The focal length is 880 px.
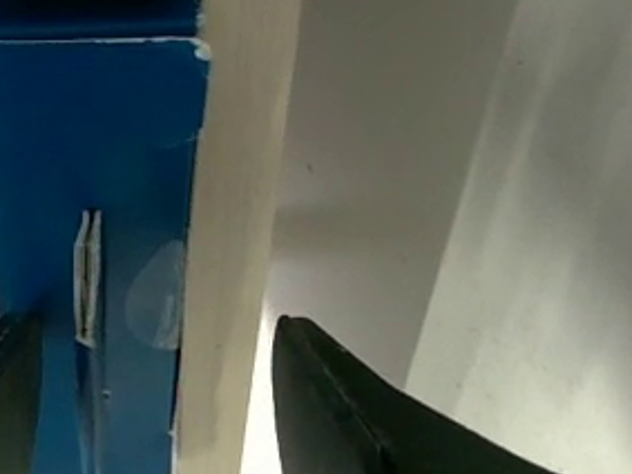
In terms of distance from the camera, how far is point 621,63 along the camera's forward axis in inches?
5.63

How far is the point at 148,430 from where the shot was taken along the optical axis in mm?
177

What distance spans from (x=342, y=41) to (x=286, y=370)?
0.481 feet

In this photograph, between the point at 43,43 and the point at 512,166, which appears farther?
the point at 512,166

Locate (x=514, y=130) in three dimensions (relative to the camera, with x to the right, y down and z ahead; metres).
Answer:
(0.037, -0.020, 0.174)

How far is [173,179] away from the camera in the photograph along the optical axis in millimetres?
135

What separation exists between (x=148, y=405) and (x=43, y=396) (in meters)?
0.02

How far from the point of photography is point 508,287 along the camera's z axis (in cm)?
18.3

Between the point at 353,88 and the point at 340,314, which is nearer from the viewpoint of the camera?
the point at 353,88

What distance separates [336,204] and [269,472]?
0.533 feet

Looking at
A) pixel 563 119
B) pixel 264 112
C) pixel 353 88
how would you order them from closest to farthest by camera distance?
pixel 264 112 → pixel 563 119 → pixel 353 88

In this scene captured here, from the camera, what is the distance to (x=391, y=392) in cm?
10.8

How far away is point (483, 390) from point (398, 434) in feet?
0.35

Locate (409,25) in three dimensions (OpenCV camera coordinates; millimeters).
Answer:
(22, -50, 213)

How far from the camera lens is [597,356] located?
15.6 cm

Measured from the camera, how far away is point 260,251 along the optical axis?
0.16 m

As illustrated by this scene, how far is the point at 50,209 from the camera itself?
0.13m

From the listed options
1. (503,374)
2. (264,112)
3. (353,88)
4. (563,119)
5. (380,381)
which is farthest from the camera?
(353,88)

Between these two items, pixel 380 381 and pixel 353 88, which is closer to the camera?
pixel 380 381

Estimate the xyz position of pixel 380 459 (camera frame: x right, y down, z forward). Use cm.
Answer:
(0.6, 2.1, 8.6)

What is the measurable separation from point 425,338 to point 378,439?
132mm

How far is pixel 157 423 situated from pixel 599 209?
0.09m

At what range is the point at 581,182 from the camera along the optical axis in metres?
0.16
